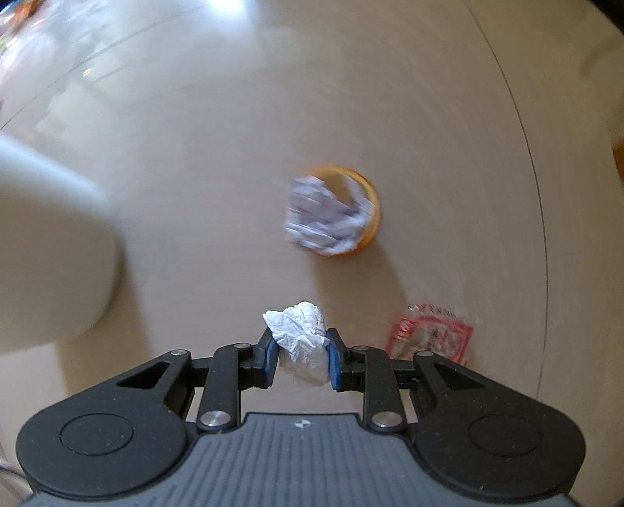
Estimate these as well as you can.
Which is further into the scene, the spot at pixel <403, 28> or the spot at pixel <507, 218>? spot at pixel <403, 28>
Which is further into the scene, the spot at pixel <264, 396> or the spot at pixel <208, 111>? spot at pixel <208, 111>
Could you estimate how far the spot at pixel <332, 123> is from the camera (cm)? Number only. 27.3
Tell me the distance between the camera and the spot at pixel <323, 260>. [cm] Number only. 26.1
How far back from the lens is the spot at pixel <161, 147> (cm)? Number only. 29.6
